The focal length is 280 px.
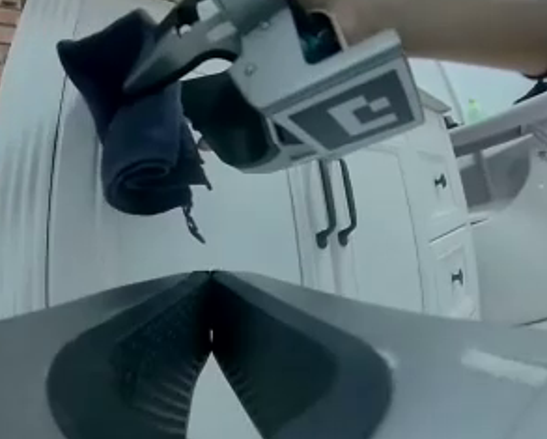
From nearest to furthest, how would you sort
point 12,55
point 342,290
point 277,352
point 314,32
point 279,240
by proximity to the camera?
point 277,352 → point 314,32 → point 12,55 → point 279,240 → point 342,290

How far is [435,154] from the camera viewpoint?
0.656 meters

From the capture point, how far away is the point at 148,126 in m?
0.152

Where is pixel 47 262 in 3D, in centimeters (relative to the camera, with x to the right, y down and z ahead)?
(-14.3, 3.7, 15.3)

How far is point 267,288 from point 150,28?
17.9cm

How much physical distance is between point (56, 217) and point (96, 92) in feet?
0.300

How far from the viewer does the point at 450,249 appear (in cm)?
61.8

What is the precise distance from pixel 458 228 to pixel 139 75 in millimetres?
764

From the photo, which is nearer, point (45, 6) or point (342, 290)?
point (45, 6)

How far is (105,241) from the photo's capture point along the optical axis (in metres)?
0.181

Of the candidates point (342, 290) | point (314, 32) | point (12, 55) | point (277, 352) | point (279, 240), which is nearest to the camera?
point (277, 352)

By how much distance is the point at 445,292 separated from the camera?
566 mm

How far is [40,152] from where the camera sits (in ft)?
0.493

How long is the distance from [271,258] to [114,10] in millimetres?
288

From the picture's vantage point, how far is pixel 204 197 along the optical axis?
0.242 meters

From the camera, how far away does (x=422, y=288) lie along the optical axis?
0.497 m

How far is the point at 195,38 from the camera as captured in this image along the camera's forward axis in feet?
0.430

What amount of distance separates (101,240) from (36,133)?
90 mm

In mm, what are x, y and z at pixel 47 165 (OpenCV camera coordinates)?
(-154, -29, 154)

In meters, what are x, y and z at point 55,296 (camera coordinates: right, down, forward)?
(-0.137, 0.058, 0.155)

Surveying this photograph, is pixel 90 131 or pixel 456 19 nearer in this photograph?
pixel 456 19

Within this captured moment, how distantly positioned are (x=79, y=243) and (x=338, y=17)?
0.206 meters
